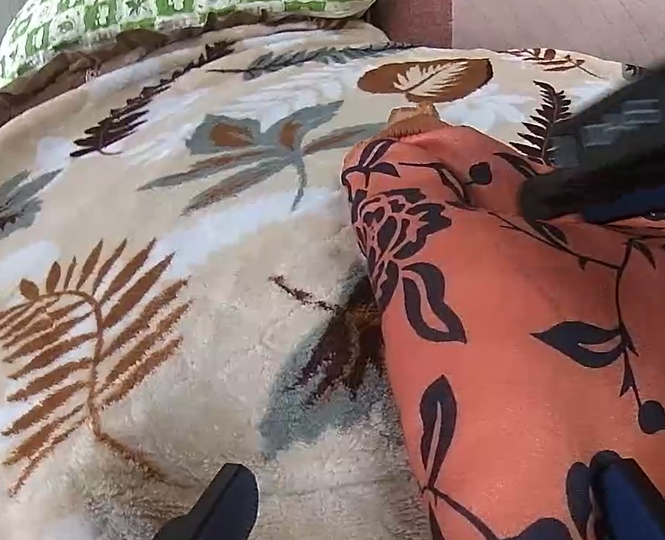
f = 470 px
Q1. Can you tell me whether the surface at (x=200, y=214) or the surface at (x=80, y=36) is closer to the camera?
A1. The surface at (x=200, y=214)

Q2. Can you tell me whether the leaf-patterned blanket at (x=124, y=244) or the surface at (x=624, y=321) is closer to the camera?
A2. The surface at (x=624, y=321)

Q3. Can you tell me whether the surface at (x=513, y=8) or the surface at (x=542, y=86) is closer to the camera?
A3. The surface at (x=542, y=86)

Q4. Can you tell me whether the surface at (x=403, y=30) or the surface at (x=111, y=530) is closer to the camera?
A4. The surface at (x=111, y=530)

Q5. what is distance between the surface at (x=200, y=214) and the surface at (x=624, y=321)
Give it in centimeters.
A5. 23 centimeters

